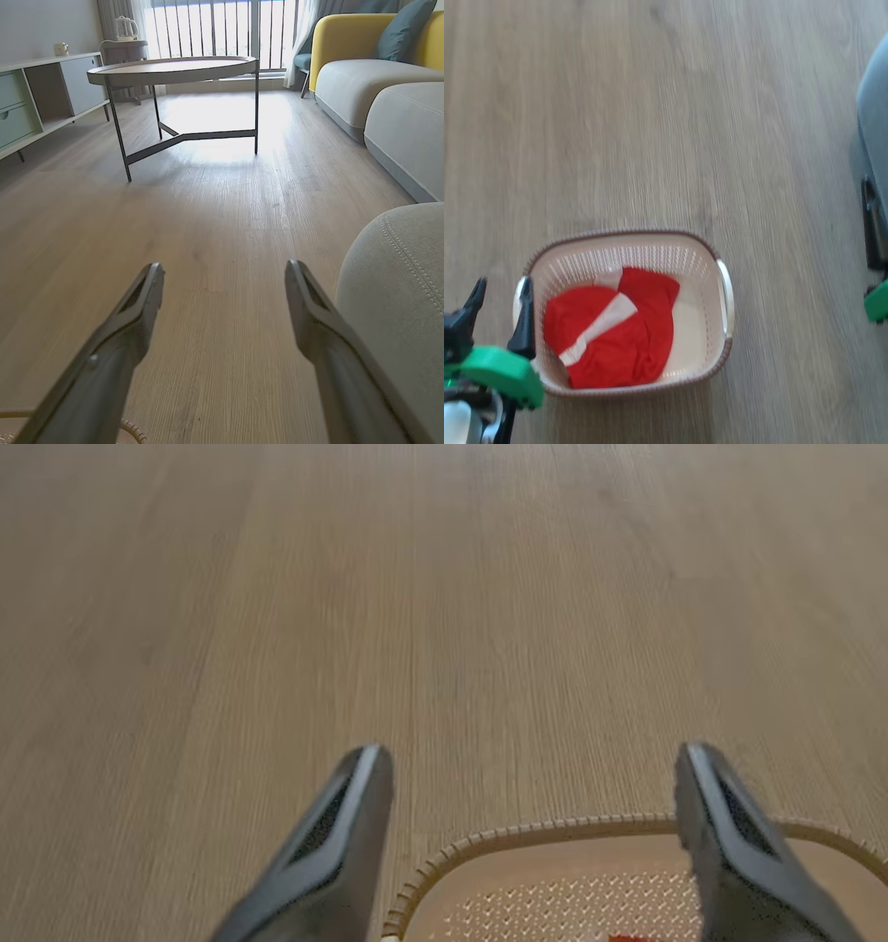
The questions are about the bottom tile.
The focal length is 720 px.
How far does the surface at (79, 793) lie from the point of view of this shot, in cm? 60.5
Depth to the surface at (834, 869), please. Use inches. 15.0
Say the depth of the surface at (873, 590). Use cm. 74.8
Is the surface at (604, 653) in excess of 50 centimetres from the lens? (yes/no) yes
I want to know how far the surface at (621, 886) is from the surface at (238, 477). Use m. 0.684
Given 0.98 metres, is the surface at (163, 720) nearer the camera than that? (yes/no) yes
